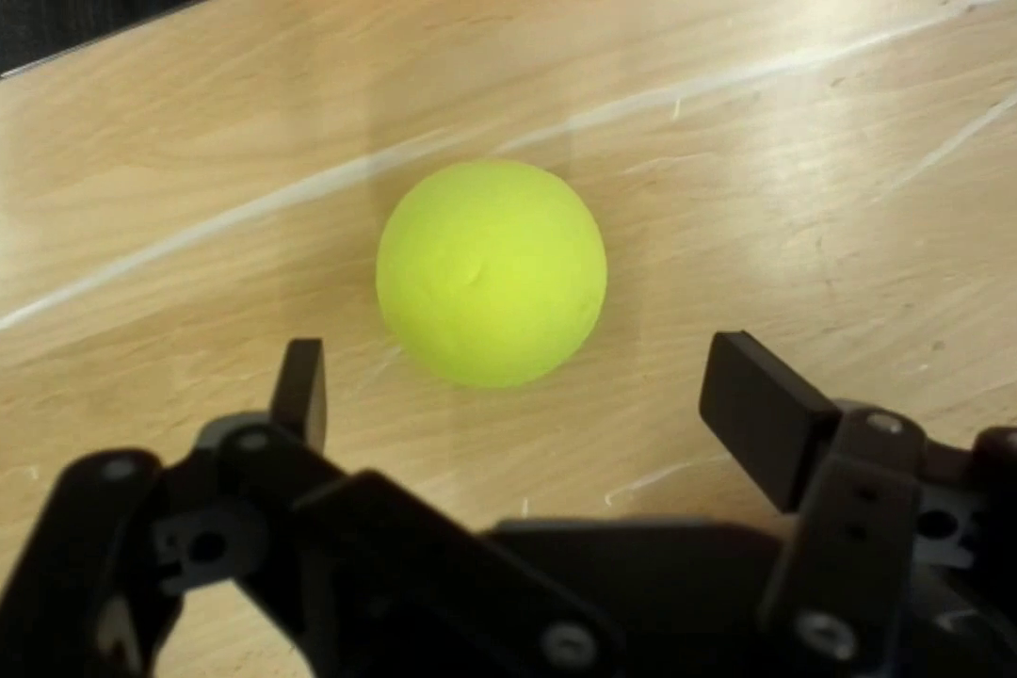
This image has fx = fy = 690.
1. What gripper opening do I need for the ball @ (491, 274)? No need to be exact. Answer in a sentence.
Edge to edge, the ball @ (491, 274) spans 2in.
